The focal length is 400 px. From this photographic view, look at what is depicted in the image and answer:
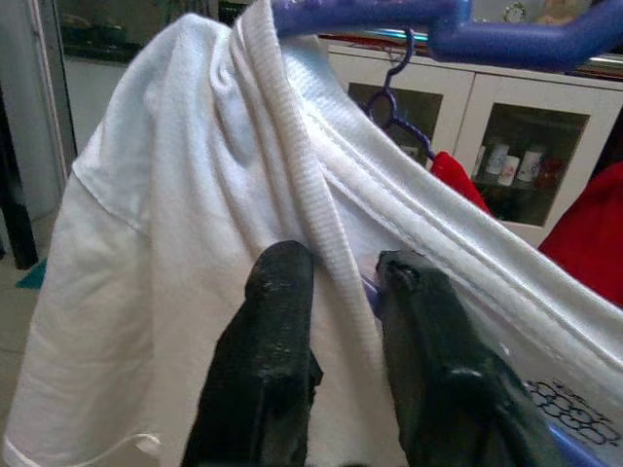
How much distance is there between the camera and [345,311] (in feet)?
0.32

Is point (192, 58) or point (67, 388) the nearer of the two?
point (192, 58)

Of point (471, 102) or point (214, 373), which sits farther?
point (471, 102)

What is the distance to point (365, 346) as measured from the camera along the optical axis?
3.75 inches

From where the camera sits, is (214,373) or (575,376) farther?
(575,376)

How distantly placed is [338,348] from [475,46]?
3.01 inches

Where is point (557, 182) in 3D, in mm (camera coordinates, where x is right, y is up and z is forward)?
(633, 135, 1022)

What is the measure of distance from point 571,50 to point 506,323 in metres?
0.06

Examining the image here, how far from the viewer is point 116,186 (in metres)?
0.14

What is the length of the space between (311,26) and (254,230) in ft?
0.18

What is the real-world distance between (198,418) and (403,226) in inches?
2.54

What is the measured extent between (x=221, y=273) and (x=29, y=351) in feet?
0.44

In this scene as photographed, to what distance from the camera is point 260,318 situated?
0.219 feet

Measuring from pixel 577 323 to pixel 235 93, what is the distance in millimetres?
104

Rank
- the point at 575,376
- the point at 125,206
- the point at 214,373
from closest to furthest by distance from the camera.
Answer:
the point at 214,373 < the point at 575,376 < the point at 125,206

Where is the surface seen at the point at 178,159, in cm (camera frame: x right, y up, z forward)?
(-4.1, 2.3, 12.0)

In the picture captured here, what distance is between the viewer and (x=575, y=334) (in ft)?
0.29

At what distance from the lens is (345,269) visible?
0.318 feet

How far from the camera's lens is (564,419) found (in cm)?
9.5

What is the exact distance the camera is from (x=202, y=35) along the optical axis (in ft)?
0.38

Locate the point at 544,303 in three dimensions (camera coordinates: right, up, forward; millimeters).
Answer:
(53, -16, 91)

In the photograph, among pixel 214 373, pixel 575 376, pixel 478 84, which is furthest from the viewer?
pixel 478 84

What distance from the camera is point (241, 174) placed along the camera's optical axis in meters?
0.11
